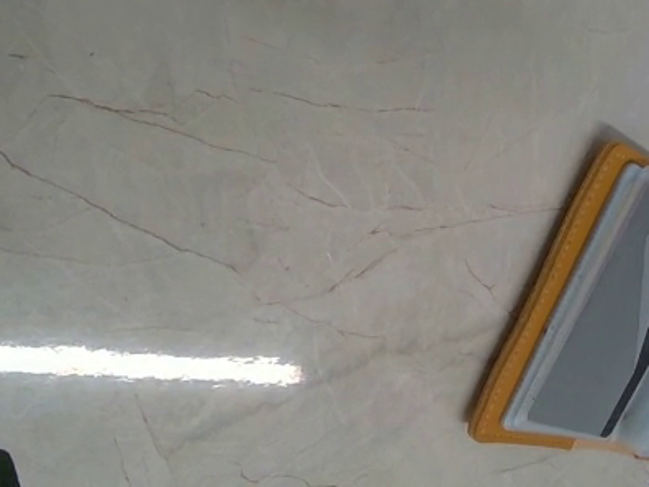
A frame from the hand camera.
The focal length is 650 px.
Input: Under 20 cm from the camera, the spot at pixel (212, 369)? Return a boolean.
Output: True
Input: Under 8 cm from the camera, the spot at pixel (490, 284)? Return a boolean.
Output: False
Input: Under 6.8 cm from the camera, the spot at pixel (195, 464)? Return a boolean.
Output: False
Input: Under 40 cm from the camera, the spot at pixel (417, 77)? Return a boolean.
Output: True
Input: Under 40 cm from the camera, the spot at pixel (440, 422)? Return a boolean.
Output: True
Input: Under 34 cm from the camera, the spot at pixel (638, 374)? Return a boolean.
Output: True
